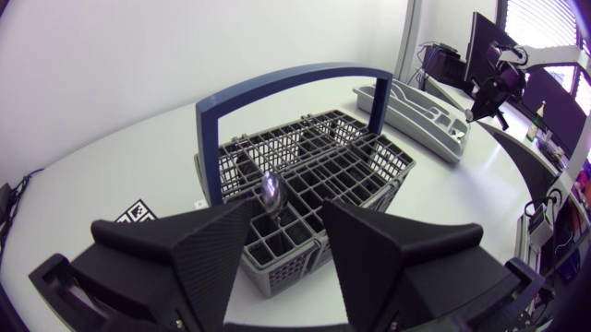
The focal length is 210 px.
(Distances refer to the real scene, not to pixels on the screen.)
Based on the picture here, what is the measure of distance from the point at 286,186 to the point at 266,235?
4.9 centimetres

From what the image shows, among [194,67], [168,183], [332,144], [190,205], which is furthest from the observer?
[194,67]

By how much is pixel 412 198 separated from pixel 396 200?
36 millimetres

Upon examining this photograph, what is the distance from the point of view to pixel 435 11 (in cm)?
129.1

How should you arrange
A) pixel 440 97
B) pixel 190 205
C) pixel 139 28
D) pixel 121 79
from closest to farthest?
pixel 190 205, pixel 139 28, pixel 121 79, pixel 440 97

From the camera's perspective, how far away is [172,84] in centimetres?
52.2

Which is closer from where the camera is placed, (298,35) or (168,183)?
(168,183)

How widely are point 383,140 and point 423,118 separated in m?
0.353

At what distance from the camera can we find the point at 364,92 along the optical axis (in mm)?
593

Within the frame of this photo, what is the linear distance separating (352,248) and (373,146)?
202mm

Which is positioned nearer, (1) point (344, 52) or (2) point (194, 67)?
(2) point (194, 67)

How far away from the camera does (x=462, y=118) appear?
25.17 inches

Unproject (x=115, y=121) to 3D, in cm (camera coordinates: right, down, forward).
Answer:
(-49.1, -8.4, 45.0)

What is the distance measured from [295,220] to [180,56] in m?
0.555

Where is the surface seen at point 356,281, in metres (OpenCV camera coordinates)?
(0.026, 0.049, 0.063)

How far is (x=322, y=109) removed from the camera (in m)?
0.570

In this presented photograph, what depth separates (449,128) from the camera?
18.40 inches

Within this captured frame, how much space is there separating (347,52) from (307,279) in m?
0.958

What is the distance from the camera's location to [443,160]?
41.6cm

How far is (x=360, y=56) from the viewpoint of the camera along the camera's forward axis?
3.159ft

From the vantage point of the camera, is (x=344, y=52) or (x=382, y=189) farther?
(x=344, y=52)

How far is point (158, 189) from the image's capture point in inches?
12.42

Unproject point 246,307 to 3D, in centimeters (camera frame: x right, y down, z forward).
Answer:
(-4.7, 18.1, 18.8)
